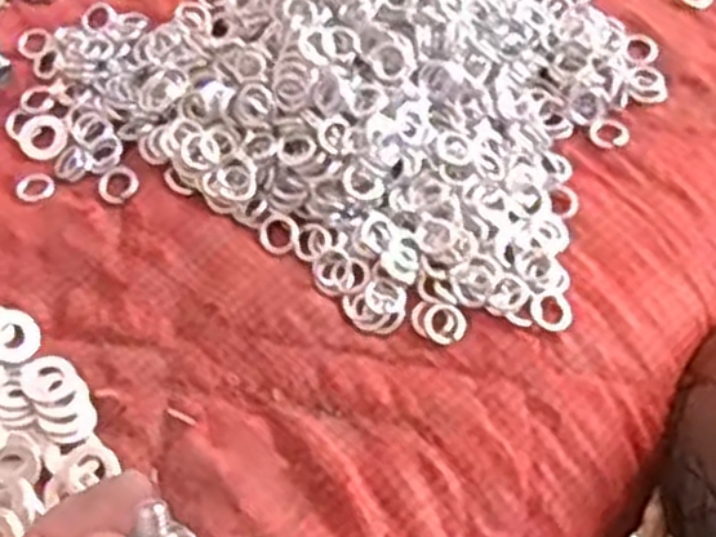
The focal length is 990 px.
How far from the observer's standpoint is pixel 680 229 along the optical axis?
12.26 inches

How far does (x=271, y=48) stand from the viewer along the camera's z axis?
31.4cm

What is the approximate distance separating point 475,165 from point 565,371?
0.223ft

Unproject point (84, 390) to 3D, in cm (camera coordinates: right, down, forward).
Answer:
(-8.0, 3.6, 28.6)

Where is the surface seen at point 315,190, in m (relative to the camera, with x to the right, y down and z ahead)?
(-0.013, -0.024, 0.300)

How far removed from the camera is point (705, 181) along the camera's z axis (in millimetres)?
319

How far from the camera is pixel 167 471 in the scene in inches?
10.94

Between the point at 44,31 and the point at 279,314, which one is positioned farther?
the point at 44,31

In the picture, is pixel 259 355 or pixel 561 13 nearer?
pixel 259 355

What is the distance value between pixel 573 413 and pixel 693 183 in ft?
0.28

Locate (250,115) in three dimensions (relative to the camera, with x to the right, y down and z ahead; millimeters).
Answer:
(-33, -48, 306)

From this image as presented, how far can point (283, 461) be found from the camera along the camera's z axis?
0.28 meters

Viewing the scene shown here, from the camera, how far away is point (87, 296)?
0.29 meters

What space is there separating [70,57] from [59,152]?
0.04 meters

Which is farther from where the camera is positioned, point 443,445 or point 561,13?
point 561,13

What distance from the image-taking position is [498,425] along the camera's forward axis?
0.29m

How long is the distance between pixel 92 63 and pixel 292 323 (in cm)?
11.6

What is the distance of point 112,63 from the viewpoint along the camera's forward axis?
32.8 cm

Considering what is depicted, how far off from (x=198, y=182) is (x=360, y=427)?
0.09m

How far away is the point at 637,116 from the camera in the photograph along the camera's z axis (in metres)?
0.33
